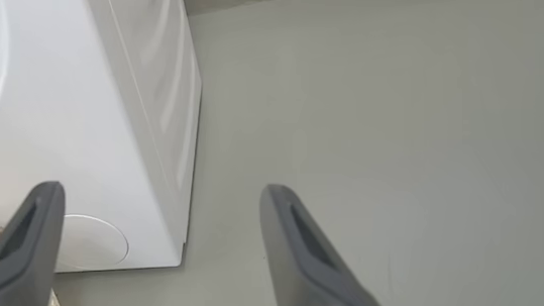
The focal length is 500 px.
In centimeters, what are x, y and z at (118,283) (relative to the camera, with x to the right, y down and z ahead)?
(-18.9, 16.4, 60.0)

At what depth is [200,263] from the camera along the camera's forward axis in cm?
61.2

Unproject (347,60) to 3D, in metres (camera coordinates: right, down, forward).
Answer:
(0.127, -0.162, 0.902)

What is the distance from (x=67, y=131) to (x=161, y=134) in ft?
0.424

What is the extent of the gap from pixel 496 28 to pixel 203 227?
0.606 metres

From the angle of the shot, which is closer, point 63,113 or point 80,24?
point 80,24

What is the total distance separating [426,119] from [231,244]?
1.103 feet

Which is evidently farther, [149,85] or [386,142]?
[386,142]

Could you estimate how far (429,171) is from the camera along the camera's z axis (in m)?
0.689

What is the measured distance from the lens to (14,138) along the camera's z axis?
0.442 meters

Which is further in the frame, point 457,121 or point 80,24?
point 457,121

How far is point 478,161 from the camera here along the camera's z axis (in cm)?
69.3

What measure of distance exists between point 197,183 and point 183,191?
0.255 feet

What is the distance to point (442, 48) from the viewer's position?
88.9 cm

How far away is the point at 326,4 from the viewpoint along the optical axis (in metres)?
1.065

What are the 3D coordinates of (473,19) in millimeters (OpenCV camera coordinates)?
(341, -233, 941)

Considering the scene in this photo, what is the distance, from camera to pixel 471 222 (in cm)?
62.4

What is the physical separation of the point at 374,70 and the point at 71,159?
0.564 m

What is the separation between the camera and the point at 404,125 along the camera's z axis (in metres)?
0.760

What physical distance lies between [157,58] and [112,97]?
165 millimetres

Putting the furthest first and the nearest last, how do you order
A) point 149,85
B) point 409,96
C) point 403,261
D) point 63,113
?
1. point 409,96
2. point 403,261
3. point 149,85
4. point 63,113

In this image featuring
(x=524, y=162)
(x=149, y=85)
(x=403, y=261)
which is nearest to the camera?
(x=149, y=85)

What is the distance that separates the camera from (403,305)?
55.5cm
